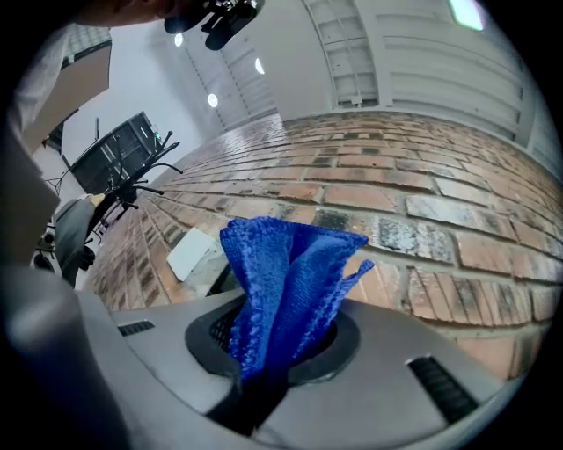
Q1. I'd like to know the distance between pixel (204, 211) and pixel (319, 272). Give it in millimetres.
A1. around 319 mm

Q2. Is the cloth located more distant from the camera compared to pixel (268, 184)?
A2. no

